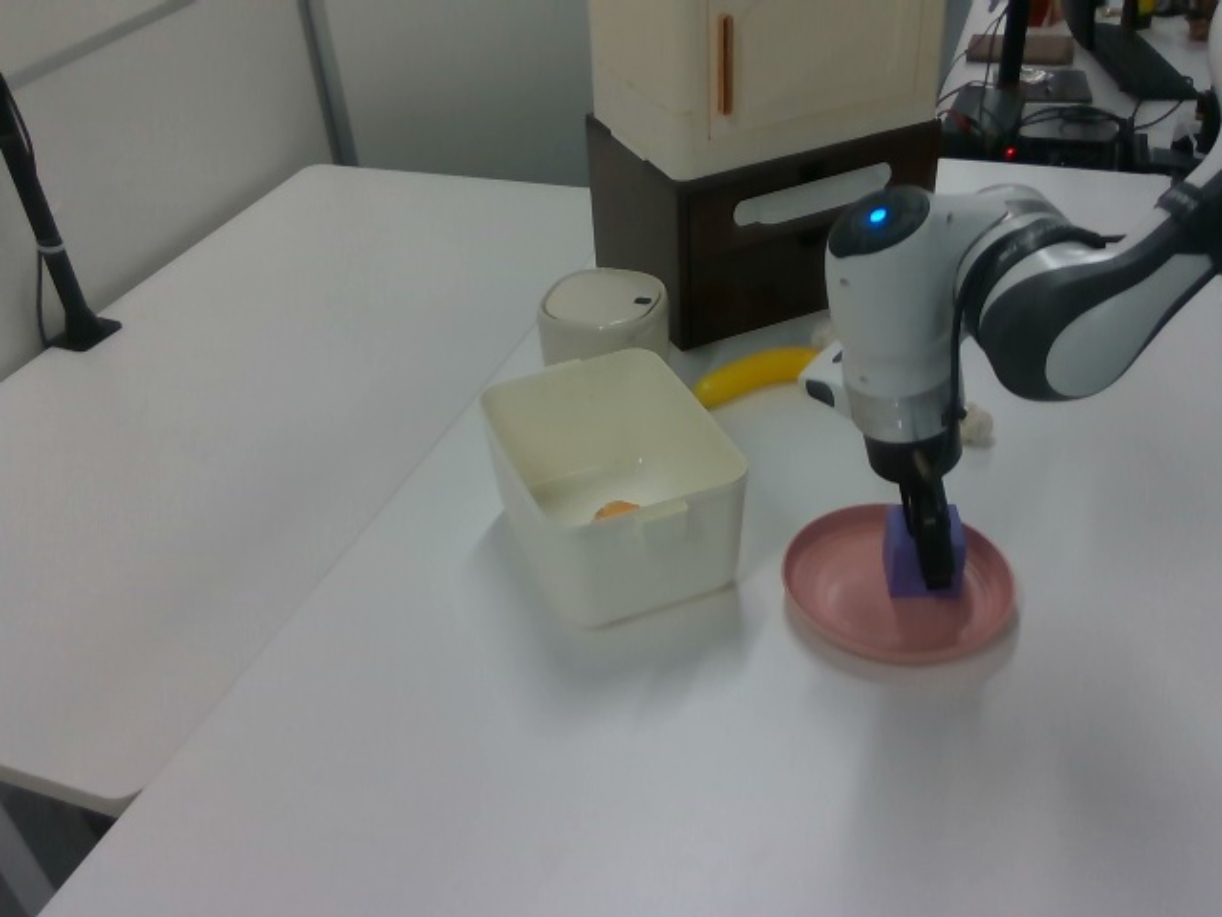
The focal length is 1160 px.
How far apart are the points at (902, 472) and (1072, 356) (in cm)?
20.2
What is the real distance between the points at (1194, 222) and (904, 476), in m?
0.285
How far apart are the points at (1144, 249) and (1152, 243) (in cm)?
0.5
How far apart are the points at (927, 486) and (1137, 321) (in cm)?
22.7
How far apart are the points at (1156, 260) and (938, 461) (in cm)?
23.6
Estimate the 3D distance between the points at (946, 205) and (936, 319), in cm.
7.8
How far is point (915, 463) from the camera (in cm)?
90.2
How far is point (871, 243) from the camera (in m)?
0.780
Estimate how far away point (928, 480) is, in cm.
91.4
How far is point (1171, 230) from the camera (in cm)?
71.8
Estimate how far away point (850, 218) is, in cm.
80.6
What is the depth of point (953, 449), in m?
0.908
